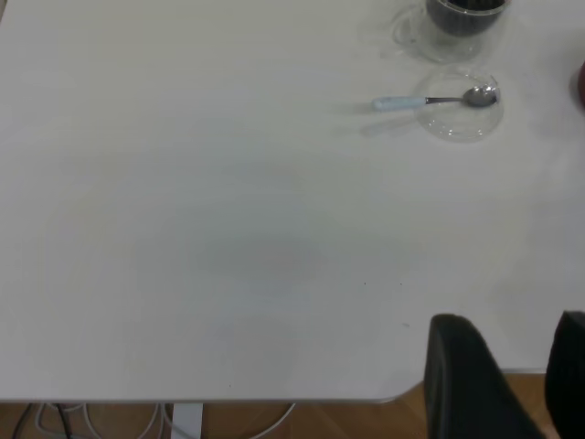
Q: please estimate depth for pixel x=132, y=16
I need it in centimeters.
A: 60.6cm
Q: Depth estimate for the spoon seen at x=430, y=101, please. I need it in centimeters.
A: 56.4cm
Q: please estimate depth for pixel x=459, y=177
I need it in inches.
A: 20.9in
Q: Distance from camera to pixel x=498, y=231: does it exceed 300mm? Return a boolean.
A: true
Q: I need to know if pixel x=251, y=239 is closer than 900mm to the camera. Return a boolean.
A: true
